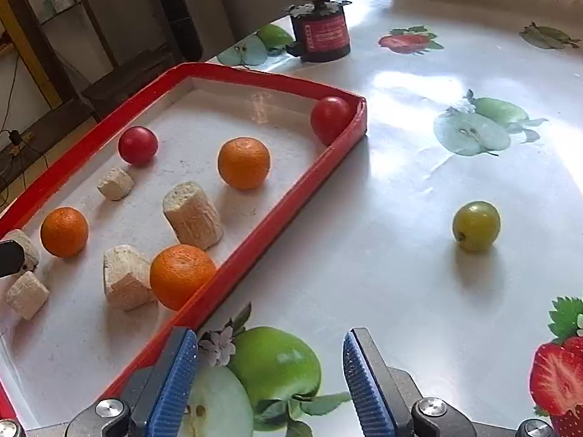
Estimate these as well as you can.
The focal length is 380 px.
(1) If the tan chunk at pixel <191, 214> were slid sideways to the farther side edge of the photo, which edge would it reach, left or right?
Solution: right
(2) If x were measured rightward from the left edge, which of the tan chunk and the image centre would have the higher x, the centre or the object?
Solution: the centre
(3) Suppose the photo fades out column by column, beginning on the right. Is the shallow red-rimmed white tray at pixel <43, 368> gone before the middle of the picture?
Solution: no
